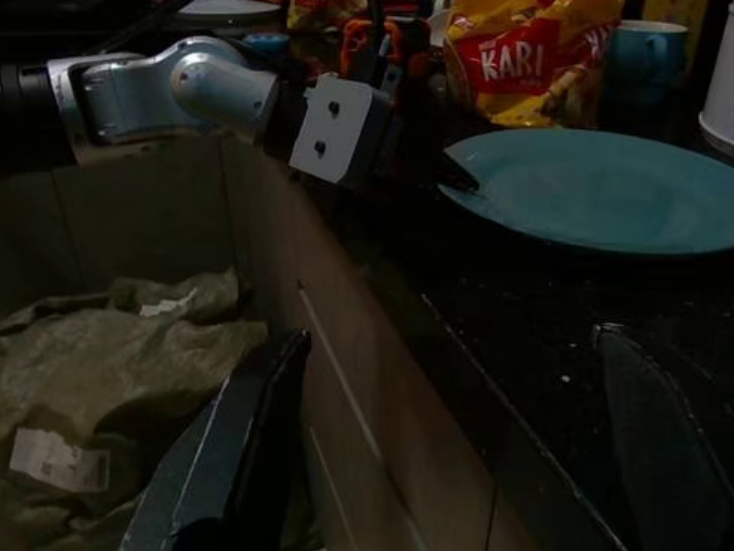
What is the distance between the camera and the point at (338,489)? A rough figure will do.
Roughly 0.67 meters from the viewpoint.
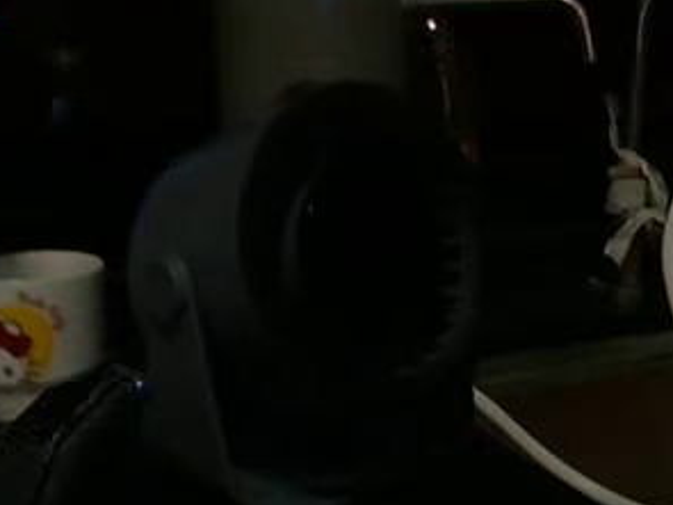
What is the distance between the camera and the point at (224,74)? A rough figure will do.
Roughly 0.57 meters from the viewpoint.
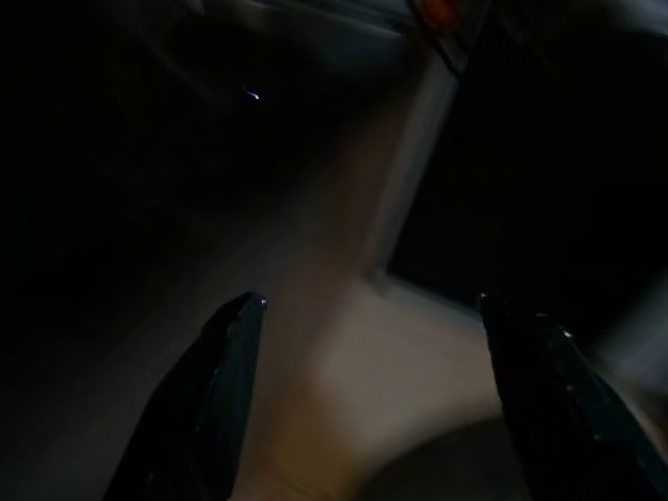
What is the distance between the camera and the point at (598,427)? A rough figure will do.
Roughly 0.06 meters from the viewpoint.
